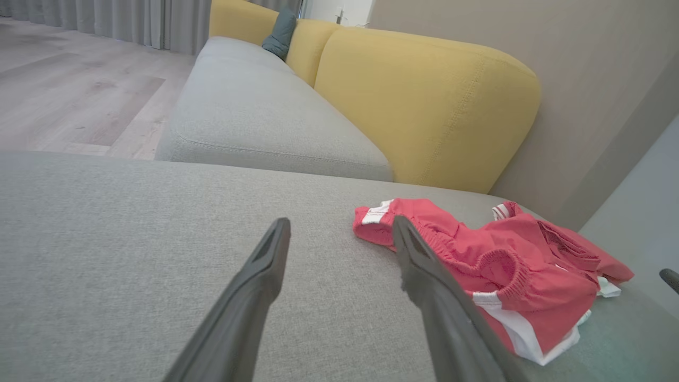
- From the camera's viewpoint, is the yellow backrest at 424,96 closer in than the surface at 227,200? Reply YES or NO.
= NO
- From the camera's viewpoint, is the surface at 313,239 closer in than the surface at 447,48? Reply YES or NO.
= YES
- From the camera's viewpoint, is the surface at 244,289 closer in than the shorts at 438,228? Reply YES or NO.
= YES
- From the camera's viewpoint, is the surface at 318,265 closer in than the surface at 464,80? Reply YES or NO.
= YES
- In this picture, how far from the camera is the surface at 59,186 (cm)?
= 24.8
